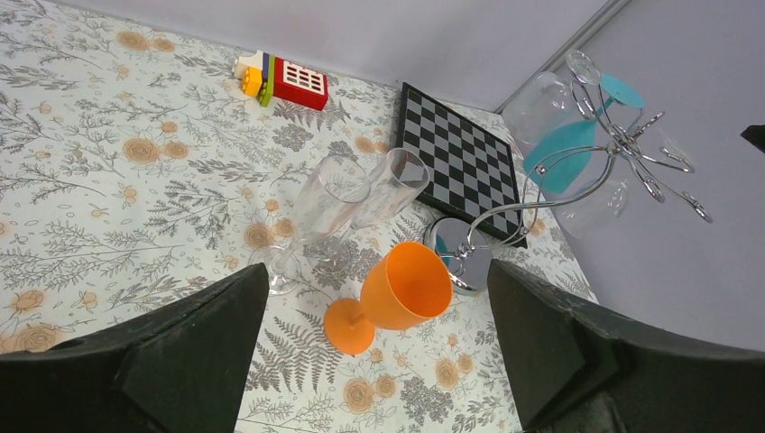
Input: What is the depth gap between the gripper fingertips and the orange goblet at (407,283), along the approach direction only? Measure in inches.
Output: Approx. 5.9 inches
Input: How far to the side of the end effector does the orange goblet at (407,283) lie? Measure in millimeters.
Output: 28 millimeters to the right
